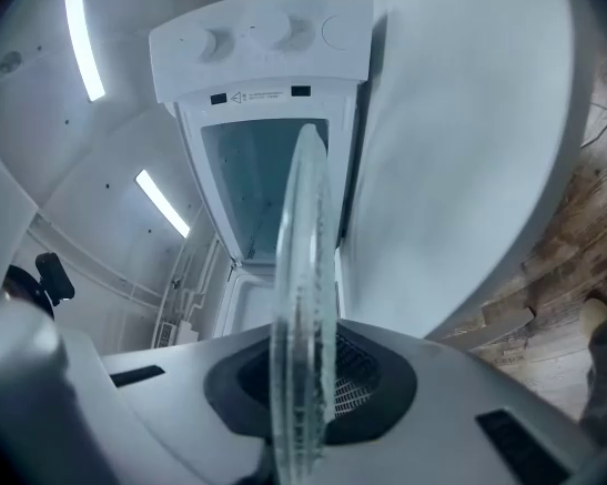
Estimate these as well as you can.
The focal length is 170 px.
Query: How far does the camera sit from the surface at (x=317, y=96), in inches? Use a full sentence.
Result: The surface at (x=317, y=96) has a depth from the camera of 6.1 in.
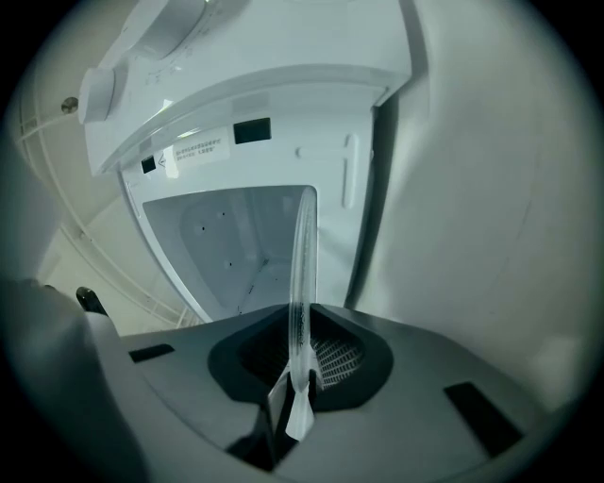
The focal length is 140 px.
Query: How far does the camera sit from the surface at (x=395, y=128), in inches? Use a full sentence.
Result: The surface at (x=395, y=128) has a depth from the camera of 2.6 in.
